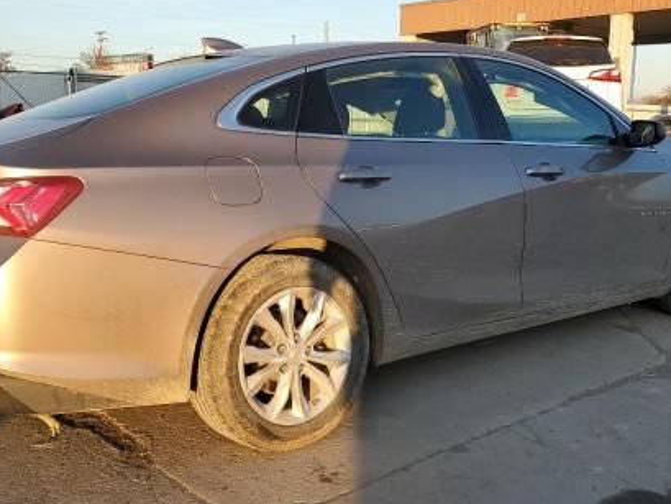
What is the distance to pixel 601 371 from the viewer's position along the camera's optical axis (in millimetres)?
4075

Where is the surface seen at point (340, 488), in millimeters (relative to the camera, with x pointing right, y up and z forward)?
(18, -859, 2883)

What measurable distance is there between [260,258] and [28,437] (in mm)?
1248

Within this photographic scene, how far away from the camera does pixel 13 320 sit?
252 centimetres

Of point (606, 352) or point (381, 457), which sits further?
point (606, 352)

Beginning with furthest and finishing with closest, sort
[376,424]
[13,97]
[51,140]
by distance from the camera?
[13,97]
[376,424]
[51,140]

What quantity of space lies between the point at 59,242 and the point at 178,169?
0.49 m

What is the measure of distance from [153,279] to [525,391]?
197 centimetres

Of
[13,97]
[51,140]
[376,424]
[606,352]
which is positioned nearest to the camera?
[51,140]

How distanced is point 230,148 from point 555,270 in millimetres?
1892

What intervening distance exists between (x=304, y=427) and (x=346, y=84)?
1452 mm

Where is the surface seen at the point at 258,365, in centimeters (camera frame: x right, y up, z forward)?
(-30, -43, 304)

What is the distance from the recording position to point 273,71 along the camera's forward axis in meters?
3.22

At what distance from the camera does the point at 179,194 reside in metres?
2.76

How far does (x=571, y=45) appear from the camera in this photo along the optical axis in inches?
523

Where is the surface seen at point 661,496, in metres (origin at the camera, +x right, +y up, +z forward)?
(1.17, -0.87, 2.85)

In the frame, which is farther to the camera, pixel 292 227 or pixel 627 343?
pixel 627 343

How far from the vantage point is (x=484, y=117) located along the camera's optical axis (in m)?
3.80

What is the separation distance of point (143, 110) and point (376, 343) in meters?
1.37

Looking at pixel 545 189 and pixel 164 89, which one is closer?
pixel 164 89

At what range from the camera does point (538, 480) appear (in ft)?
9.65

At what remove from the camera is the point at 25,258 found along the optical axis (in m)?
2.51

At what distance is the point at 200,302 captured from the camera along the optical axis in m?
2.80
